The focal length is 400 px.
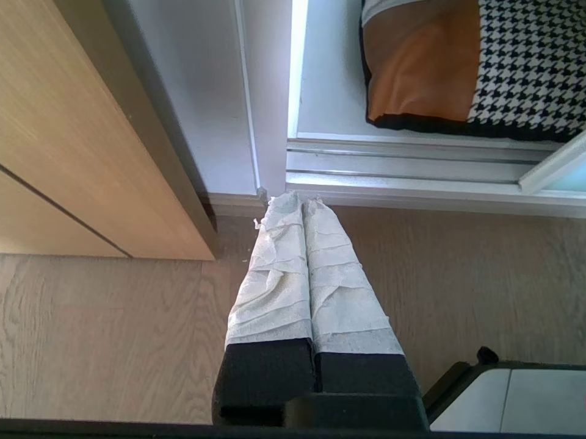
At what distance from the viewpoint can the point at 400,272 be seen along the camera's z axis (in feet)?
2.390

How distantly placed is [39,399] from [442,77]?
0.825 meters

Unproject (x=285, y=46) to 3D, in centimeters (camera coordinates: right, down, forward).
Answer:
(-0.8, -16.3, 37.8)

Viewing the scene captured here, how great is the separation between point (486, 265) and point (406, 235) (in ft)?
0.492

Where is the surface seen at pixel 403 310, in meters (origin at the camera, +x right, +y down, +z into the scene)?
(0.190, 0.158, 0.707)

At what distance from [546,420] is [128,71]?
514 mm

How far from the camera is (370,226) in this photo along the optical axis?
756mm

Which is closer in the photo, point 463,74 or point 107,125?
point 107,125

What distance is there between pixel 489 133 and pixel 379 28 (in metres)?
0.252

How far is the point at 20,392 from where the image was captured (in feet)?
1.998

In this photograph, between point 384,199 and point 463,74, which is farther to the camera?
point 384,199

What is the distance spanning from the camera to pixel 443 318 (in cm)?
70.6

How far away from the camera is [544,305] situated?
28.51 inches

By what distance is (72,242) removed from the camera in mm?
596

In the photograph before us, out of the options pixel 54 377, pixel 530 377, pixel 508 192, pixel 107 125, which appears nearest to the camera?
pixel 107 125

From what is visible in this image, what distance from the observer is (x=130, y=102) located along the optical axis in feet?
0.939

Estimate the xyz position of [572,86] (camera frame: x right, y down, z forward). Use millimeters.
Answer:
(429, -206, 650)

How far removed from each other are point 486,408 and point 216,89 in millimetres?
440

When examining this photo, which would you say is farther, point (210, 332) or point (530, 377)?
point (210, 332)

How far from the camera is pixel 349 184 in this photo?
70.9 centimetres

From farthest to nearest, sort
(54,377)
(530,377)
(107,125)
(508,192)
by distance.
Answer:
(508,192) > (54,377) > (530,377) > (107,125)

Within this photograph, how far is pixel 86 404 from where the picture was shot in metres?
0.610

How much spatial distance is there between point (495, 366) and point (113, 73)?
465 millimetres
